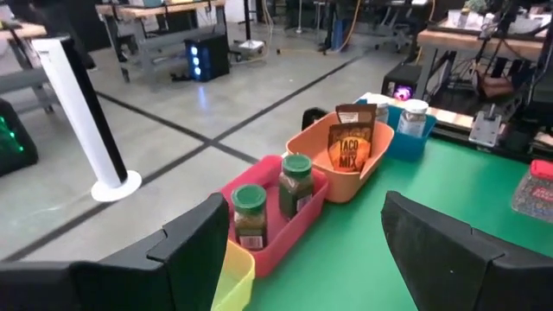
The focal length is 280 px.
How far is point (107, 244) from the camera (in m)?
1.46
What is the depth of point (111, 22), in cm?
317.9
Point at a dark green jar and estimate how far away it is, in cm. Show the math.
Position in the image: (296, 184)
Endpoints: (279, 186), (314, 186)
Size in pixels = 314 - 279 = 35 px
Physical size ~ 5.3 cm
Distance = focal length * physical size / size in pixels = 280 * 5.3 / 35 = 42.4 cm
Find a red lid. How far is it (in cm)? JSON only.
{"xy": [540, 167], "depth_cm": 45.0}
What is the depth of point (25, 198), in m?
1.79
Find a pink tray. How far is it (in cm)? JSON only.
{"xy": [287, 231], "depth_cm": 37.5}
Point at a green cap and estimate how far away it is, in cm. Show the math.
Position in the image: (248, 194)
Endpoints: (232, 199), (265, 199)
Size in pixels = 265 - 232 = 33 px
Physical size ~ 4.2 cm
Distance = focal length * physical size / size in pixels = 280 * 4.2 / 33 = 35.6 cm
